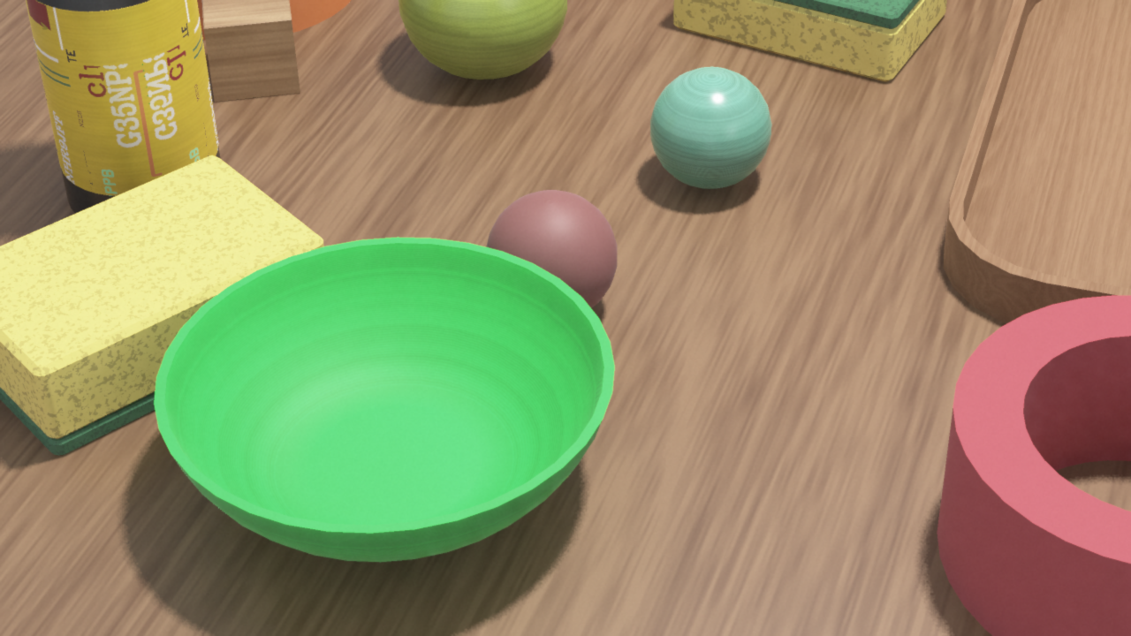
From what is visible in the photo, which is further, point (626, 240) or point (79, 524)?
point (626, 240)

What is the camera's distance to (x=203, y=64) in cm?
70.5

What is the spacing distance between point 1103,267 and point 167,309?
1.008 feet

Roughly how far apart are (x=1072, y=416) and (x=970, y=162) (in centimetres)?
13.4

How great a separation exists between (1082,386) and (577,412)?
14.7cm

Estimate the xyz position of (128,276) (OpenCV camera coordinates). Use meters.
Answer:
(-0.136, -0.013, 0.639)

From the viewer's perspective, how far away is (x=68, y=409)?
0.617 m

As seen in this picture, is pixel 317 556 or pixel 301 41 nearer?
pixel 317 556

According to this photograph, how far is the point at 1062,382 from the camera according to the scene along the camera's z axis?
1.925ft

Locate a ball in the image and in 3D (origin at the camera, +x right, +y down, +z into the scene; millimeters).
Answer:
[560,240], at (-2, -24, 643)

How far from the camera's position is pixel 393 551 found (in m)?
0.551

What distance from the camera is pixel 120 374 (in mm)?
624

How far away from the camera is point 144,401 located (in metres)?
0.636

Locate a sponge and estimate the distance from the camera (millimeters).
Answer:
[125, 294], 631 millimeters

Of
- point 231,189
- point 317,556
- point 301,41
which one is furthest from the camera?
point 301,41

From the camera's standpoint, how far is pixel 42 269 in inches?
25.29

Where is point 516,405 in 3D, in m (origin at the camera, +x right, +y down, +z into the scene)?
(-0.015, 0.027, 0.626)

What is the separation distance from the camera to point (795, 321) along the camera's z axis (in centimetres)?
66.9

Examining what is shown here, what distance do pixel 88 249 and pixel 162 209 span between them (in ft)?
0.096
